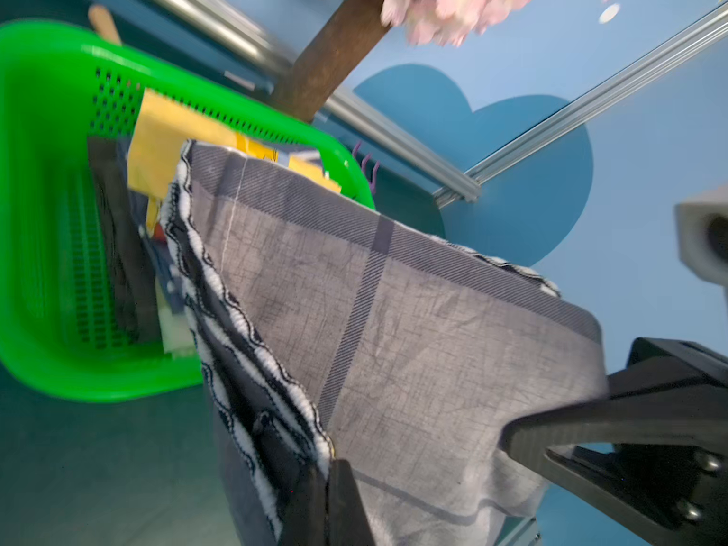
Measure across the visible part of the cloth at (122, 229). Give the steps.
Actual size ~ 17.8 cm
Opposite edges: (107, 139), (142, 342)
Apparent size = sqrt((142 - 107)**2 + (342 - 139)**2) = 206 px
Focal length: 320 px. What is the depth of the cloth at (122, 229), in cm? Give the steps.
Distance from the camera = focal length * actual size / apparent size = 320 * 17.8 / 206 = 27.7 cm
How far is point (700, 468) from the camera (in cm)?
11.7
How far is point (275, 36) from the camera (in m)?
0.433
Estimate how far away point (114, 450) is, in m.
0.251
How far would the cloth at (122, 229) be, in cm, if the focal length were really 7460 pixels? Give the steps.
Distance from the camera = focal length * actual size / apparent size = 7460 * 17.8 / 206 = 644.6 cm
